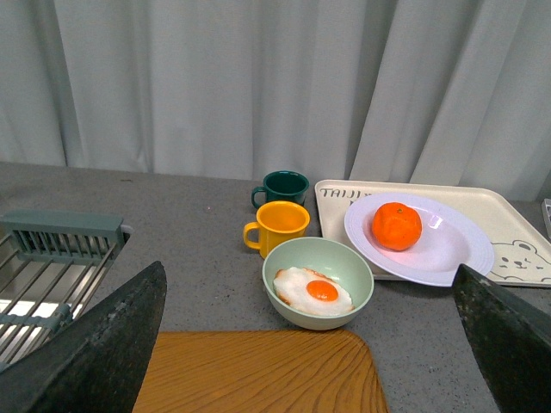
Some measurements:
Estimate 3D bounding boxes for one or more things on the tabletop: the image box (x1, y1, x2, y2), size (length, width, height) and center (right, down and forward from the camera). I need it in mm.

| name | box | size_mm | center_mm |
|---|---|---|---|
| light green bowl | [263, 237, 375, 330] | [129, 129, 55] | [50, 105, 432] |

